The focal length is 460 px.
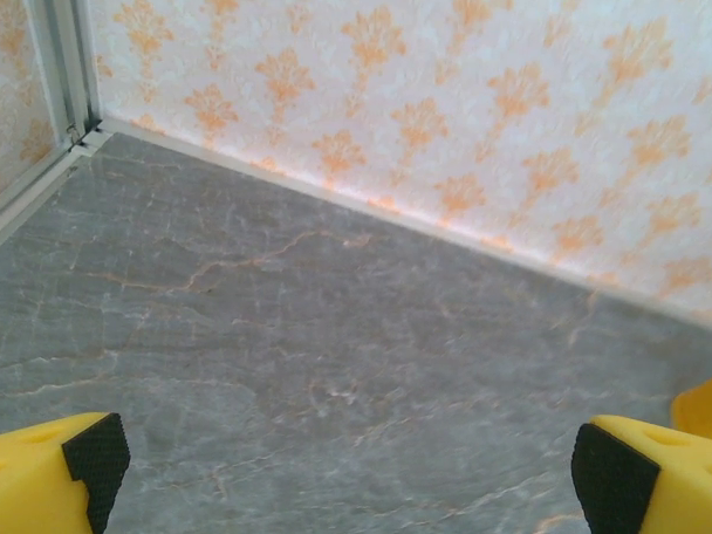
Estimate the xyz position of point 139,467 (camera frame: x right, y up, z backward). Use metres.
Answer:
(-0.135, -0.126, -0.283)

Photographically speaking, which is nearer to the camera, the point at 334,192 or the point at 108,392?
the point at 108,392

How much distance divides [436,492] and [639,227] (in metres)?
0.37

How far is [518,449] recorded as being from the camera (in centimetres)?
36.8

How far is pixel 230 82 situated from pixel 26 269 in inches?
10.14

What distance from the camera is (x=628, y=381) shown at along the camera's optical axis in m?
0.45

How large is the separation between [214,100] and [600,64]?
37.0 cm

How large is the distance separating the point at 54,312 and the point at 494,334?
1.220 feet

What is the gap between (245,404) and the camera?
0.33 meters

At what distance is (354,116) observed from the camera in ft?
1.54

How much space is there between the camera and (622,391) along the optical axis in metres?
0.44

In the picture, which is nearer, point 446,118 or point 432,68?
point 432,68

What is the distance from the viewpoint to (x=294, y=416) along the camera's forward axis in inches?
13.10

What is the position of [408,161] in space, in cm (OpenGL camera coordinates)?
(5.6, 11.4, -49.6)

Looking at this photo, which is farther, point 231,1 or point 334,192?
point 334,192

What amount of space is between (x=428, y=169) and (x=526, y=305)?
17.7 cm

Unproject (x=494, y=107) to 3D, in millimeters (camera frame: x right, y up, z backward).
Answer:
(133, 153, -442)

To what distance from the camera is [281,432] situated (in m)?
0.32

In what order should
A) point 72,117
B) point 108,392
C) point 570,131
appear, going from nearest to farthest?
point 108,392
point 570,131
point 72,117

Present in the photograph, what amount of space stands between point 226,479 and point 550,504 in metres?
0.24

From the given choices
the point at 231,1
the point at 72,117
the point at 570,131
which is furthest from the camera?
the point at 72,117

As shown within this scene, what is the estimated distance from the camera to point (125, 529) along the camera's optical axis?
0.26m

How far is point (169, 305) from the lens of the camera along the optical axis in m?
0.36
